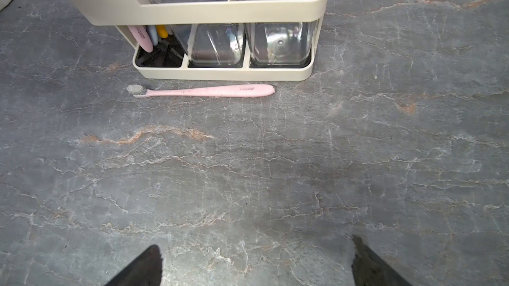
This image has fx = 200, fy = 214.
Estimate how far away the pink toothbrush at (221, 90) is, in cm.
24.9
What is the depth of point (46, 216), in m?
0.233
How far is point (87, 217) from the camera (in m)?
0.227
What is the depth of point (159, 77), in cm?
26.6
